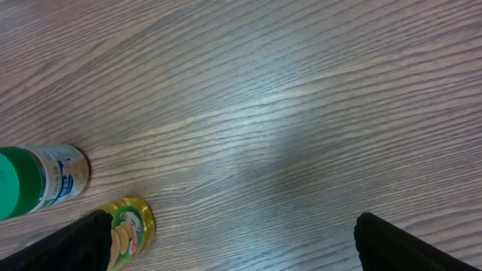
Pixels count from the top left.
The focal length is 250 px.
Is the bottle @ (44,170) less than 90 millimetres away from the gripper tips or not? Nope.
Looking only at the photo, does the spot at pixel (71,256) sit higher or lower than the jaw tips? Lower.
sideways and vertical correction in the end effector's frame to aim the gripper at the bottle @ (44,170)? Left: 185 millimetres, then down: 55 millimetres.
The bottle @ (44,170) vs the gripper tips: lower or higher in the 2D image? Higher.
